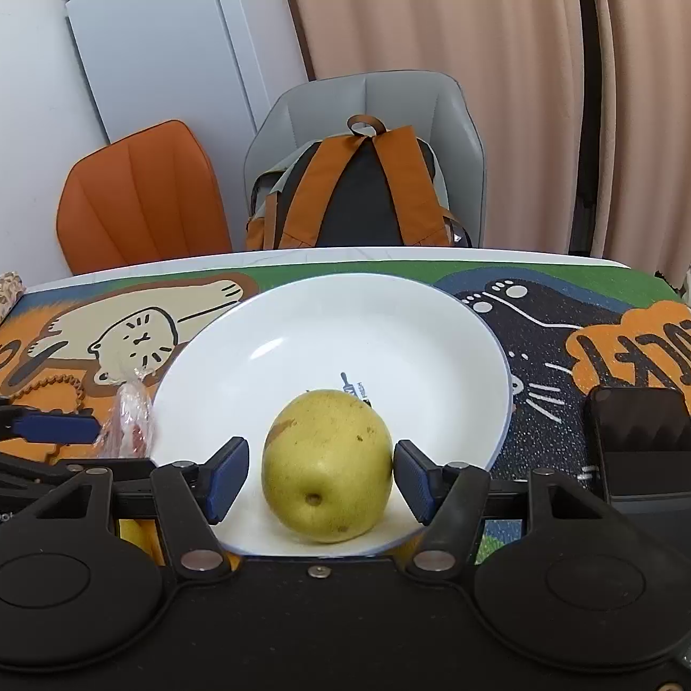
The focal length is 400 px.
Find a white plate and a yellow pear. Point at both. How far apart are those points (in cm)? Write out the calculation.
White plate: at (351, 319), depth ≈ 28.1 cm
Yellow pear: at (328, 464), depth ≈ 14.6 cm
Difference in the image plane ≈ 6.8 cm
Depth difference = 28.1 - 14.6 = 13.5 cm
Total distance = √(difference in the image plane² + depth difference²) = √(6.8² + 13.5²) = 15.1 cm
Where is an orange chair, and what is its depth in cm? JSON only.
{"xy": [138, 197], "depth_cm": 95.1}
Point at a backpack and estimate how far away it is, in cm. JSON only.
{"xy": [351, 186], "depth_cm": 60.0}
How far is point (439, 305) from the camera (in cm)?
24.7
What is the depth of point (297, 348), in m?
0.28
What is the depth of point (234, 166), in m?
0.97
